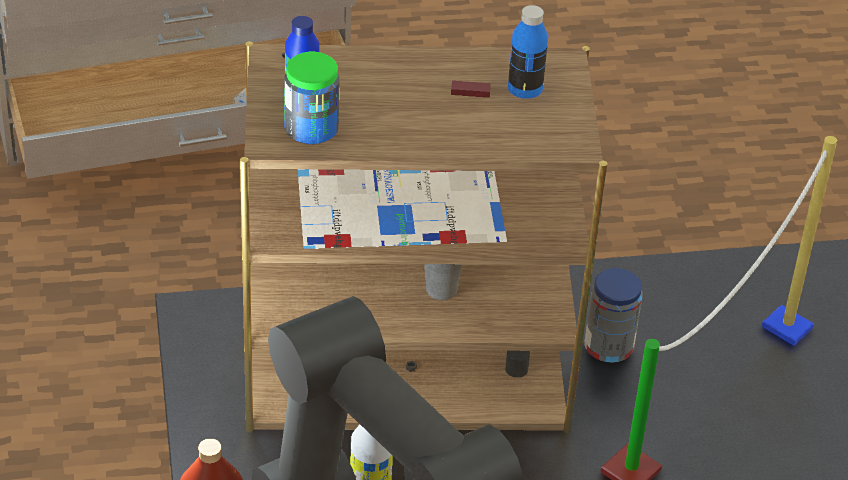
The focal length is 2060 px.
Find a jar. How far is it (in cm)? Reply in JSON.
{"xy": [311, 98], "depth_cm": 281.1}
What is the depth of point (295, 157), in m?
2.852
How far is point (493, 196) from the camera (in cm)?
308.2
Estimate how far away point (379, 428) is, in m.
2.642
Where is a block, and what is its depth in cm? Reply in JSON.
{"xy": [470, 89], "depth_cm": 296.2}
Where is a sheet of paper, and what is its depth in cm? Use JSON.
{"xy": [398, 208], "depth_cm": 305.3}
